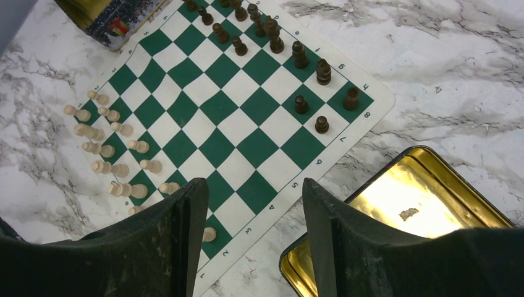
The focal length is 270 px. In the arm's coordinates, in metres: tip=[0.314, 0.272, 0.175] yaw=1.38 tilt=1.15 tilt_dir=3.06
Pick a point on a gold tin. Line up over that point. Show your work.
Gold tin: at (417, 196)
Going straight down, the gripper lands at: (292, 202)
Offset right in the image ≈ 0.127 m
Offset up in the image ≈ 0.003 m
Image right, in the arm's axes = (cos(yaw), sin(yaw)) = (cos(1.38), sin(1.38)) = (0.190, 0.982)
Image up, in the arm's axes = (-sin(yaw), cos(yaw)) = (-0.982, 0.190)
Move = offset right * image right + offset up * image up = 0.127 * (0.190, 0.982) + 0.003 * (-0.982, 0.190) = (0.021, 0.125) m
New position = tip + move = (0.314, 0.272) + (0.021, 0.125) = (0.335, 0.397) m
Distance to move = sqrt(0.021^2 + 0.125^2) = 0.127 m
Lined up before the move (within 0.02 m)? 0.127 >= 0.02, so no
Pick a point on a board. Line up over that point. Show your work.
Board: at (202, 99)
Going straight down, the gripper lands at: (292, 202)
Offset right in the image ≈ -0.110 m
Offset up in the image ≈ 0.134 m
Image right, in the arm's axes = (cos(yaw), sin(yaw)) = (cos(1.38), sin(1.38)) = (0.190, 0.982)
Image up, in the arm's axes = (-sin(yaw), cos(yaw)) = (-0.982, 0.190)
Move = offset right * image right + offset up * image up = -0.110 * (0.190, 0.982) + 0.134 * (-0.982, 0.190) = (-0.152, -0.083) m
New position = tip + move = (0.314, 0.272) + (-0.152, -0.083) = (0.162, 0.189) m
Distance to move = sqrt((-0.152)^2 + (-0.083)^2) = 0.173 m
Lined up before the move (within 0.02 m)? 0.173 >= 0.02, so no
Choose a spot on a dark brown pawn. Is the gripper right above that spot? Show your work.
Dark brown pawn: at (222, 35)
Going straight down, the gripper lands at: (292, 202)
Offset right in the image ≈ -0.080 m
Offset up in the image ≈ 0.214 m
Image right, in the arm's axes = (cos(yaw), sin(yaw)) = (cos(1.38), sin(1.38)) = (0.190, 0.982)
Image up, in the arm's axes = (-sin(yaw), cos(yaw)) = (-0.982, 0.190)
Move = offset right * image right + offset up * image up = -0.080 * (0.190, 0.982) + 0.214 * (-0.982, 0.190) = (-0.225, -0.038) m
New position = tip + move = (0.314, 0.272) + (-0.225, -0.038) = (0.089, 0.234) m
Distance to move = sqrt((-0.225)^2 + (-0.038)^2) = 0.228 m
Lined up (within 0.02 m)? 0.228 >= 0.02, so no
